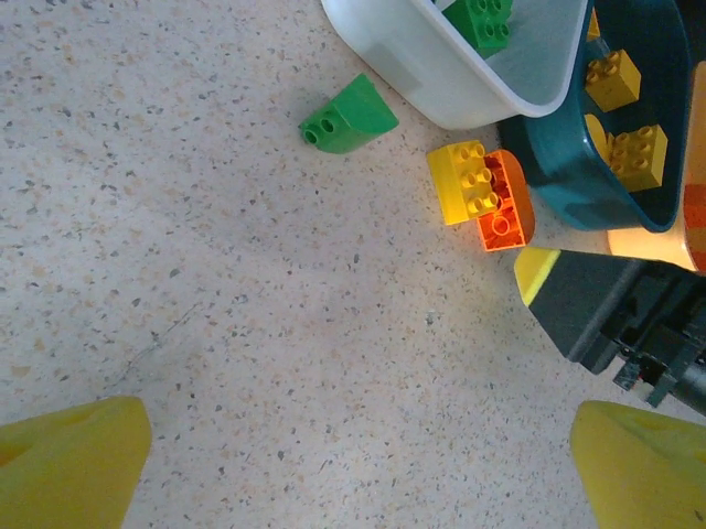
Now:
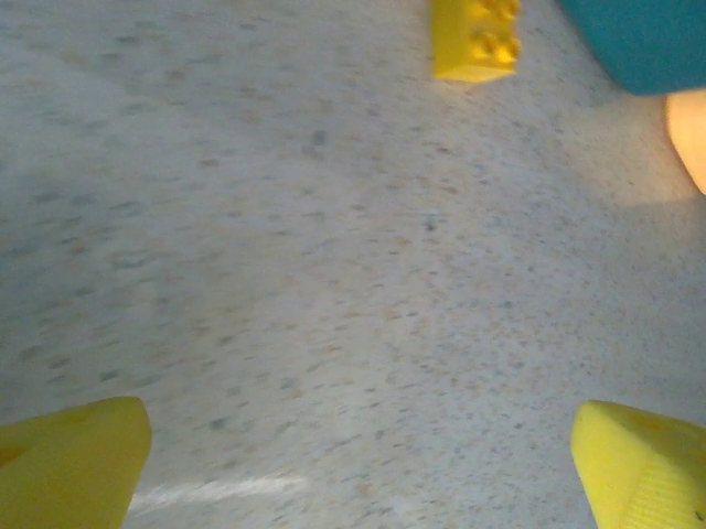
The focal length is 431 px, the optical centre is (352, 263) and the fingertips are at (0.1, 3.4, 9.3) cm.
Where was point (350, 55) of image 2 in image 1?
[376, 207]
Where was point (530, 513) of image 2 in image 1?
out of view
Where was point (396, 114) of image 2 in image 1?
[406, 243]
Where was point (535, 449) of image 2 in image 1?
[523, 519]
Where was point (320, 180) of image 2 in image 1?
[356, 286]
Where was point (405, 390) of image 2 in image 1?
[413, 447]
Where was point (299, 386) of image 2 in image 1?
[336, 433]
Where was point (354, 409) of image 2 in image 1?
[374, 457]
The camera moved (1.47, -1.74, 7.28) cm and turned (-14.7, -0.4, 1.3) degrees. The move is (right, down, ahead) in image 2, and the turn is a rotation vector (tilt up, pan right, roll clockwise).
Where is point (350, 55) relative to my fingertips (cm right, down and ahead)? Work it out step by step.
Same point in image 1: (376, 207)
Lens distortion: small
Corrected for the turn = (376, 207) rotated by (14.7, 0.4, -1.3) degrees = (378, 87)
Disparity in y = 87 - 55 = 32 px
Pixels from centre = 87 - 263 = -176 px
Depth = (focal length × move down - pixels from centre × move ahead) / disparity = (431 × (-1.74) - (-176) × 7.28) / 32 = (-749.94 - (-1281.28)) / 32 = 531.34 / 32 = 16.6 cm
Right of the camera = (x - centre x) × depth / focal length = (350 - 352) × 16.6 / 431 = -0.1 cm
Down from the camera = (y - centre y) × depth / focal length = (55 - 263) × 16.6 / 431 = -8.0 cm
From the fingertips = (right, down, depth) - fingertips = (-0.1, -8.0, 16.6) - (0.1, 3.4, 9.3) = (-0.2, -11.4, 7.3) cm
If I closed now, would that point be between the fingertips? no
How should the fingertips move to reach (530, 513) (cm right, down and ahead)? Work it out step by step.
Same point in image 1: out of view, so can't triangulate
Depth ≈ 26.0 cm
Right of the camera ≈ 10.8 cm
Down from the camera ≈ 15.3 cm
From the fingertips = (right, down, depth) - fingertips = (10.8, 15.3, 26.0) - (0.1, 3.4, 9.3) = (10.7, 11.9, 16.7) cm
If I closed now, would that point be between the fingertips? no
